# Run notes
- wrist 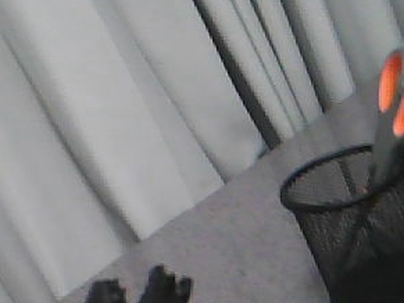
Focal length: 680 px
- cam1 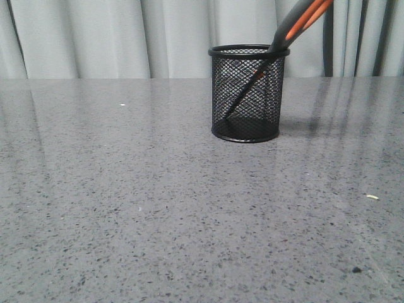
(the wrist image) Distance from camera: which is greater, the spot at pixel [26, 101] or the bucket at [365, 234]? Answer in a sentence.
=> Between the spot at pixel [26, 101] and the bucket at [365, 234], the more distant from the lens is the spot at pixel [26, 101].
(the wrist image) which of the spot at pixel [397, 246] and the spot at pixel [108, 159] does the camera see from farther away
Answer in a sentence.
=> Ranking the spot at pixel [397, 246] and the spot at pixel [108, 159] by depth, the farther comes out as the spot at pixel [108, 159].
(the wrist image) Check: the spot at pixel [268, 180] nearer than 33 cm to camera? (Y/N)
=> N.
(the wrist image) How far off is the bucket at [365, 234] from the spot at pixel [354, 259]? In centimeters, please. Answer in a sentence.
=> The distance of the spot at pixel [354, 259] from the bucket at [365, 234] is about 2.2 cm.
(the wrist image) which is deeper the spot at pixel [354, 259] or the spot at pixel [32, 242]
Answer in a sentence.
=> Comparing how far the spot at pixel [354, 259] and the spot at pixel [32, 242] are from the camera, the farther is the spot at pixel [32, 242].
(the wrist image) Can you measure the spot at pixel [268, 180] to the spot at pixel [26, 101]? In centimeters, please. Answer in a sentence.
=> The distance separating the spot at pixel [268, 180] and the spot at pixel [26, 101] is roughly 28.0 cm.
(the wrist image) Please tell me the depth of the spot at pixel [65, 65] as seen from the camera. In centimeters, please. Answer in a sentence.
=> The estimated depth of the spot at pixel [65, 65] from the camera is 70.0 cm.
